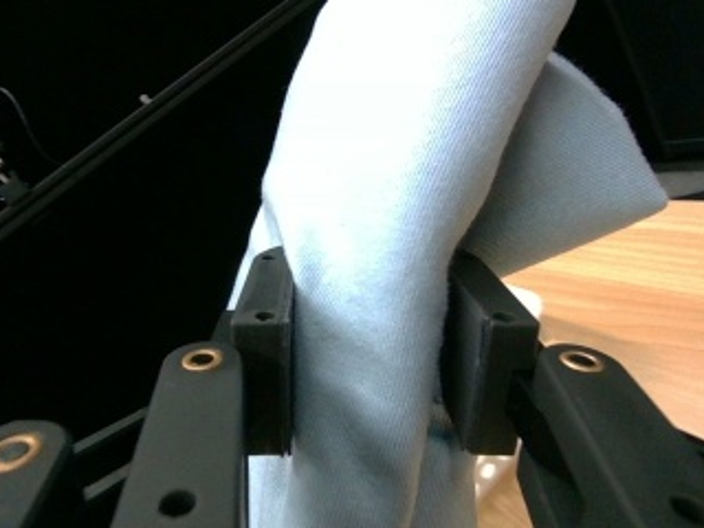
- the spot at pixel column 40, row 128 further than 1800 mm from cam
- No.
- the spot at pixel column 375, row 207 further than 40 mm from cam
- Yes.
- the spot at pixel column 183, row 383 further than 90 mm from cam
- No.
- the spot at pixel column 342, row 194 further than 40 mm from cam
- Yes.
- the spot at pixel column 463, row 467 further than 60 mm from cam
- Yes.
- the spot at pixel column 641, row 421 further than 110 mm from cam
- No.
